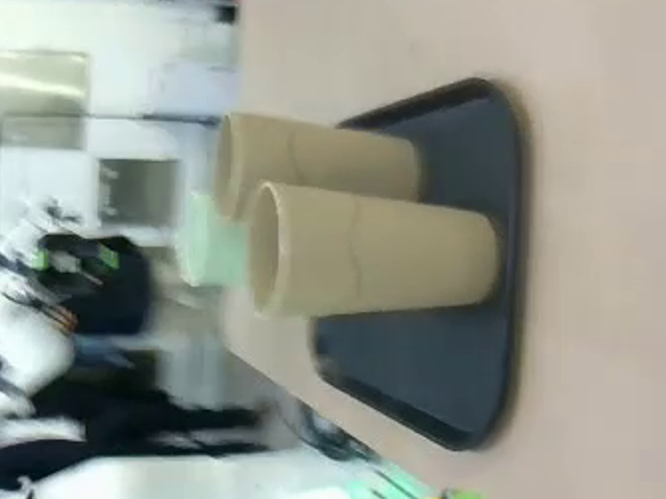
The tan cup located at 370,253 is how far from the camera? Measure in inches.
17
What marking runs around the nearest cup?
A faint wavy line
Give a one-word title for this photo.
Cups
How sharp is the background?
Blurry and out of focus
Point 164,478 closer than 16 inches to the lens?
No
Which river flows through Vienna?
The Danube flows through Vienna.
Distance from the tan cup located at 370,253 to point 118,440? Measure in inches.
116
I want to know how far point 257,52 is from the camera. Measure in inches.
41
